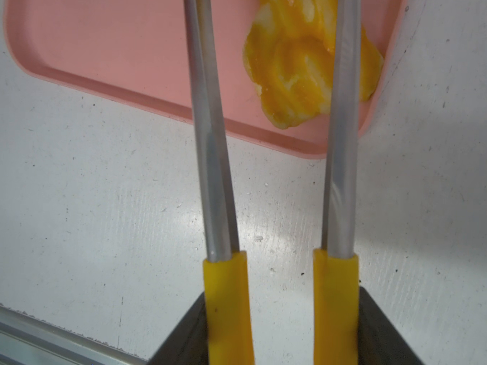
* **the tray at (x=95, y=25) horizontal side vs hand:** Left
* **fingertips to the tray along approach axis:** 12.9 cm
* **Wrist-cam up/down from the gripper axis toward the tray:** Up
